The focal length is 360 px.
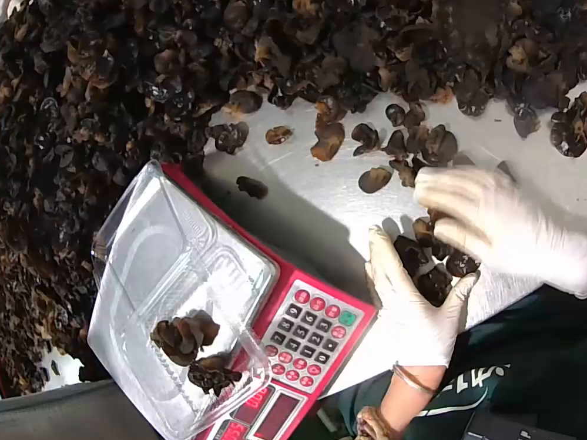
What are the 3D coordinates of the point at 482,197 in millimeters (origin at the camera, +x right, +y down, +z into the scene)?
(158, -17, 272)

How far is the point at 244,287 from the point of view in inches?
13.17

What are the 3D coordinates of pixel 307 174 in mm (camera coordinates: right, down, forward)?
(17, -54, 433)

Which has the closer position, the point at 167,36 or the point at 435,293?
the point at 435,293

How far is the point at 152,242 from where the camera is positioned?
1.308 feet

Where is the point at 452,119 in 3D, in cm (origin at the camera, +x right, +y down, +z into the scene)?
(17.1, -11.0, 35.3)

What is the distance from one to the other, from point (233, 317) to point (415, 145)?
0.846 ft

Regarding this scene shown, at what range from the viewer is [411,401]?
311 millimetres

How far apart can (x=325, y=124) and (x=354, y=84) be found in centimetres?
5.9

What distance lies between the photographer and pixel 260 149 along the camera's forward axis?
461mm

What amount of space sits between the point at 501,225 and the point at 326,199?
21.1cm

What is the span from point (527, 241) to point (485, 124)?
0.150 m

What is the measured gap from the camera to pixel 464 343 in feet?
1.227

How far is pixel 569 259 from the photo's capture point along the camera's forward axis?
240 mm

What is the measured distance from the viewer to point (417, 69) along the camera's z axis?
0.346 metres

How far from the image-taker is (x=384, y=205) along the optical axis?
38.7 centimetres

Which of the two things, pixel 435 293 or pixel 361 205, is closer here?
pixel 435 293

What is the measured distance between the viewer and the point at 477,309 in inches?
13.15

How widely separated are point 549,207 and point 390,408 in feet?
0.876

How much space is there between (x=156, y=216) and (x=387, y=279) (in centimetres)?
26.3
